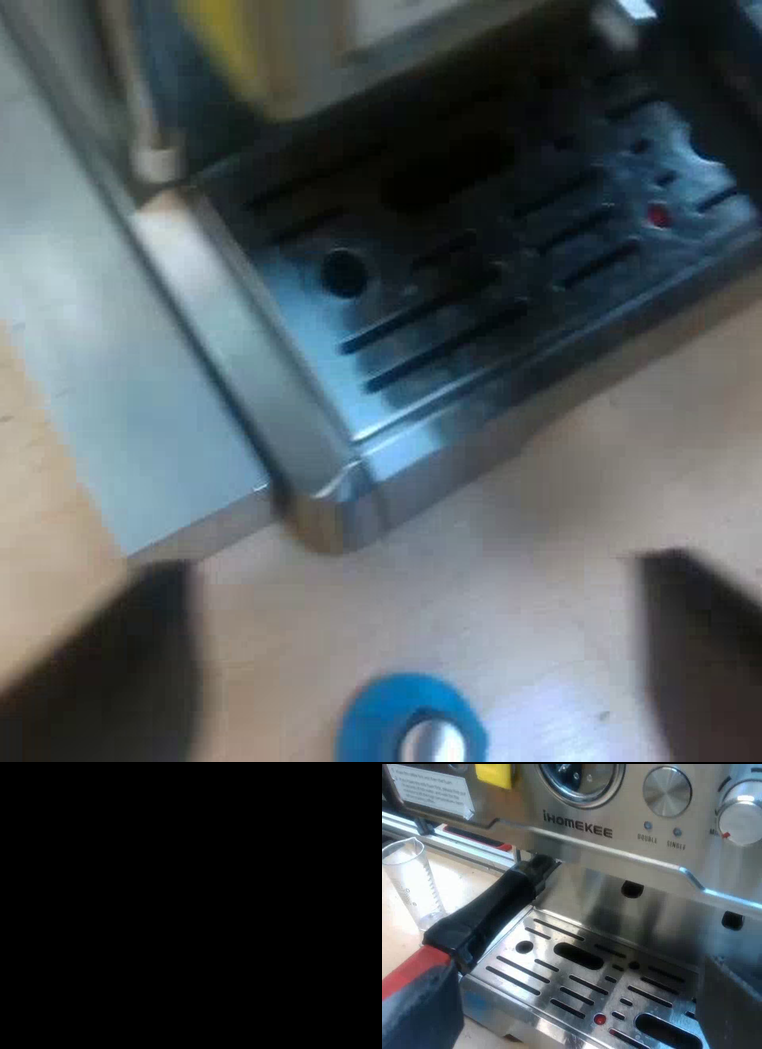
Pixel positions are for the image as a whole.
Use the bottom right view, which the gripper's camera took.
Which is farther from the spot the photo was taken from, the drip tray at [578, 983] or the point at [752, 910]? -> the drip tray at [578, 983]
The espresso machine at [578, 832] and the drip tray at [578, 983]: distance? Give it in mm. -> approximately 194 millimeters
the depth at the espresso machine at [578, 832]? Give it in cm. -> approximately 18.0 centimeters
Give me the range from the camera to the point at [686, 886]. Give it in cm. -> approximately 16.4 centimeters
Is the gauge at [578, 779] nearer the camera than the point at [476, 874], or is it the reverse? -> the gauge at [578, 779]
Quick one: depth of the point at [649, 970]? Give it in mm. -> approximately 348 millimeters
